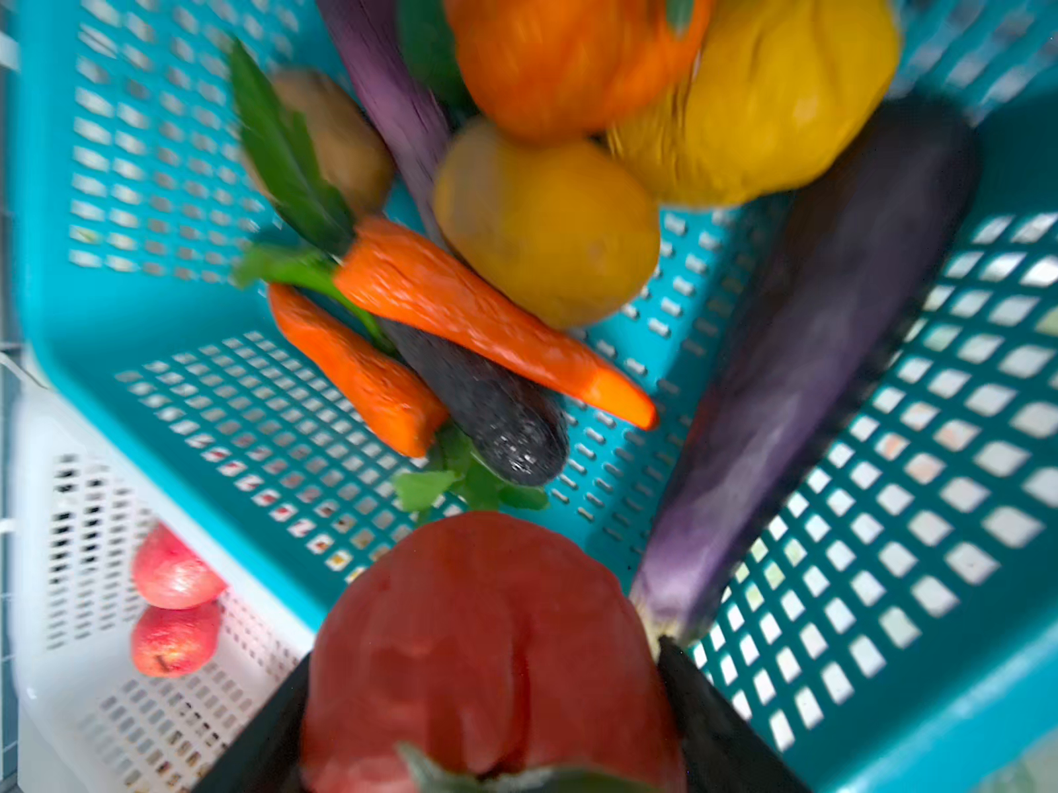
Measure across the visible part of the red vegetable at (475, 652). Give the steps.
Actual size ≈ 5.9 cm
Edges: (312, 652), (649, 652)
Size in the image = 649 - 312 = 337 px
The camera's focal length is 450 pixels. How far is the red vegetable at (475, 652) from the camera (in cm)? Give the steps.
Distance = focal length · actual size / size in the image = 450 · 5.9 / 337 = 7.9 cm
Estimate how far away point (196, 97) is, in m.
0.21
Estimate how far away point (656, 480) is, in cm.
20.9
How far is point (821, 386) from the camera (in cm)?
14.0
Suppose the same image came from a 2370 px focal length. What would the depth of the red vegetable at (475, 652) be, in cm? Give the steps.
Distance = focal length · actual size / size in the image = 2370 · 5.9 / 337 = 41.5 cm
